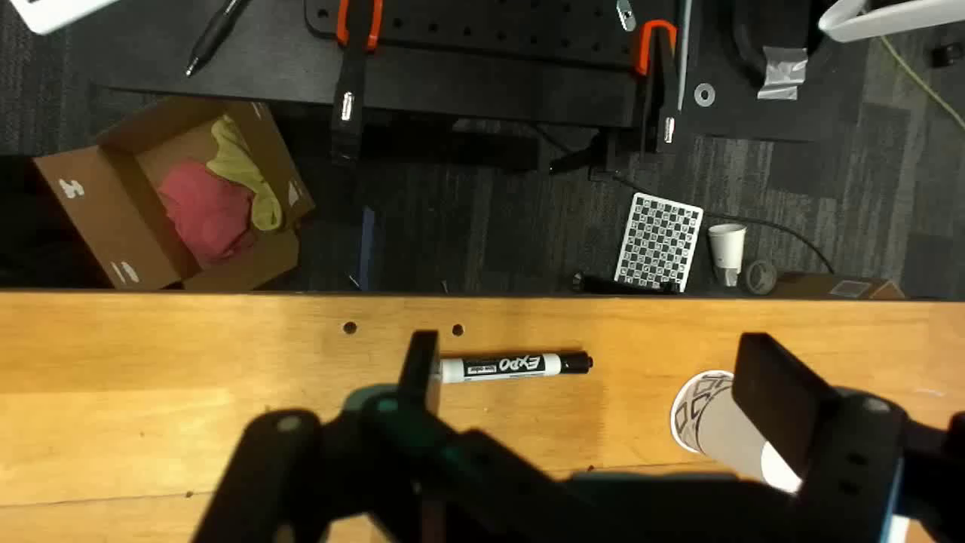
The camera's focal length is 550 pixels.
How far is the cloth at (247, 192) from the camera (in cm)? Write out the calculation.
Real span ≈ 24.7 cm
Opposite edges: (212, 129), (269, 230)
Span in the image = sqrt((269 - 212)^2 + (230 - 129)^2) = 116 px
Distance = focal length * real span / span in the image = 550 * 24.7 / 116 = 117.1 cm
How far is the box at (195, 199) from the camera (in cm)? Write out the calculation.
Real span ≈ 39.3 cm
Opposite edges: (90, 248), (289, 156)
Span in the image = sqrt((289 - 90)^2 + (248 - 156)^2) = 219 px
Distance = focal length * real span / span in the image = 550 * 39.3 / 219 = 98.7 cm
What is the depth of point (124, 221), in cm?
101.0
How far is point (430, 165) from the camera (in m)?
1.344
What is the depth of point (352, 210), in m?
1.313
